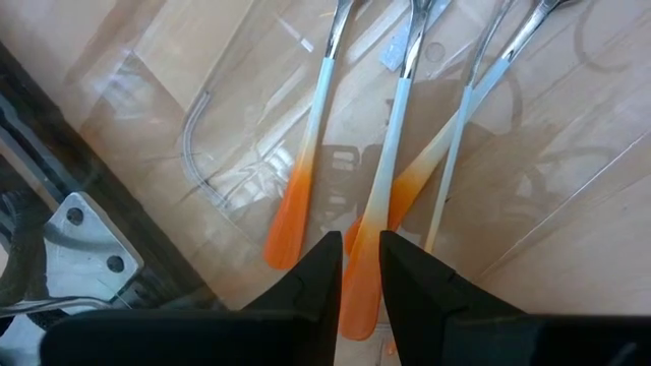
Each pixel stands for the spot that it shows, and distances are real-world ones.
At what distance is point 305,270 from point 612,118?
0.123m

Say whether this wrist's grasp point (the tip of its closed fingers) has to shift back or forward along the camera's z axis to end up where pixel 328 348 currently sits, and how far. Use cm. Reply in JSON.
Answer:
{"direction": "back", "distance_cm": 4.5}

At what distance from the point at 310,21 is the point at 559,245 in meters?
0.135

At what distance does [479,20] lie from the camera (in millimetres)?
120

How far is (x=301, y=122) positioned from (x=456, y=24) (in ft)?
0.234

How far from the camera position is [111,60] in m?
0.163

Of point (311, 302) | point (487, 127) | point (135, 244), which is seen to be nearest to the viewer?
point (311, 302)

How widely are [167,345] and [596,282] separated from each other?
0.156 metres

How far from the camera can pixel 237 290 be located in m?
0.174

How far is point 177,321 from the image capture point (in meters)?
0.035

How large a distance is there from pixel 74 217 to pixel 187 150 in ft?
0.203

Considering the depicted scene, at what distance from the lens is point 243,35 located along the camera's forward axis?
144mm

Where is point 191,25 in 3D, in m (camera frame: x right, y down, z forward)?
(-0.062, -0.073, 0.149)

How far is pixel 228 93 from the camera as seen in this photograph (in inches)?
5.96

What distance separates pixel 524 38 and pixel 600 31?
23 millimetres

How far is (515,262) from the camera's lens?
0.443ft

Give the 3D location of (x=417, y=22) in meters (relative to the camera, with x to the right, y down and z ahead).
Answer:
(0.034, -0.062, 0.124)

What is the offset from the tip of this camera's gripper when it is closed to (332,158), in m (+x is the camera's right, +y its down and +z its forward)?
(-0.009, -0.032, 0.035)

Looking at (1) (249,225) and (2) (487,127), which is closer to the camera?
(2) (487,127)

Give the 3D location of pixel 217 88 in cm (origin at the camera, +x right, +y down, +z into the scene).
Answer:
(-5.2, -4.5, 15.2)

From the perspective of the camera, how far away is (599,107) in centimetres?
11.7

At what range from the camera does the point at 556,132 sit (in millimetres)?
122

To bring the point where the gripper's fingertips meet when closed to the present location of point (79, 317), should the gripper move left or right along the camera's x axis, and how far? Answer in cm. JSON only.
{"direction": "left", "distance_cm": 3.7}

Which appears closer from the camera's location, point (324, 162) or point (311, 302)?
point (311, 302)

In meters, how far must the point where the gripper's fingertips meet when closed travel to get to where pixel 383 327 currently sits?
0.069

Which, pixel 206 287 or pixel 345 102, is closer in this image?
pixel 345 102

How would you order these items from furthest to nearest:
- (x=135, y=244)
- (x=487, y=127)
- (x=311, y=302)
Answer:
(x=135, y=244) → (x=487, y=127) → (x=311, y=302)
